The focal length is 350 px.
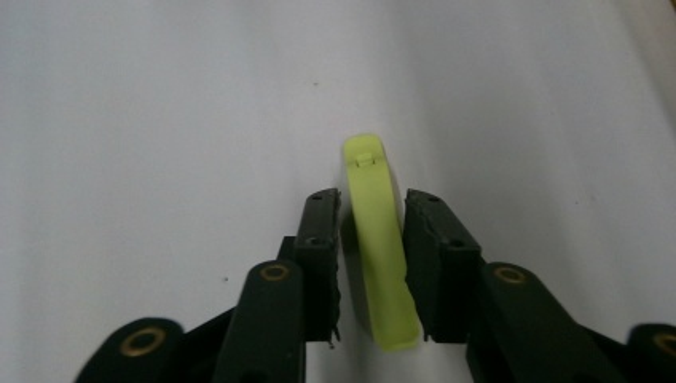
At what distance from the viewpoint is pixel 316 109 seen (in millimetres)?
123

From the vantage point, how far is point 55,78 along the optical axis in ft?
0.392

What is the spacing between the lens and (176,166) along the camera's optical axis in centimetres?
11.5

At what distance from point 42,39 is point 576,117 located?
196 millimetres

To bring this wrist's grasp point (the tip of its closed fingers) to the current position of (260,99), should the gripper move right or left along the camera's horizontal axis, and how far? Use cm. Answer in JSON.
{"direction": "left", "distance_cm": 3.6}

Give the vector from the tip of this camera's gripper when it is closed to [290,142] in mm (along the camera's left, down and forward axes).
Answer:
(25, -23, 7)

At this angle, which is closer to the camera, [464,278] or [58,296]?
[464,278]

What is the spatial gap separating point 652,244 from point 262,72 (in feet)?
0.488

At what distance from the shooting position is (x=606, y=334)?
0.110 meters

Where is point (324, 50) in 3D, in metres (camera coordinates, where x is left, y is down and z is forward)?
(0.005, -0.052, 0.129)

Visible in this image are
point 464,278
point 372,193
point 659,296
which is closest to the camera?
point 464,278

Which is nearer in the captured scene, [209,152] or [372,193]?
[372,193]

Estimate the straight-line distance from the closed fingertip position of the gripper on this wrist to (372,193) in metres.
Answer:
0.022

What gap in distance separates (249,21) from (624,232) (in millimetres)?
154

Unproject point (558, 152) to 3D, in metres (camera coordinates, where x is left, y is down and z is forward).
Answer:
(-0.080, -0.014, 0.124)

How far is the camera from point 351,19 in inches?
5.23

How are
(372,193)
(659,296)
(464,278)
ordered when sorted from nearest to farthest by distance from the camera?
(464,278) < (372,193) < (659,296)

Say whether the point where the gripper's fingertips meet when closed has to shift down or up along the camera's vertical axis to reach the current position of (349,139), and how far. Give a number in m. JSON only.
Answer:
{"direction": "up", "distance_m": 0.024}

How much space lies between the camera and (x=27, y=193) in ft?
0.359

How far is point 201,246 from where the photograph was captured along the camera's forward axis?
109 millimetres

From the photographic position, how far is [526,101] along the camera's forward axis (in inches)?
5.07

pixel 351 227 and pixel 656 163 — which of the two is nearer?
pixel 351 227

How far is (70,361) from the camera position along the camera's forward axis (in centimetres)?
9.9

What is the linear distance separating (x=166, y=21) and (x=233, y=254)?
90mm

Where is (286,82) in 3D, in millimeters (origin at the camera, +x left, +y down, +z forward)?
(18, -39, 125)

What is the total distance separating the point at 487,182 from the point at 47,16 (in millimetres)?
168
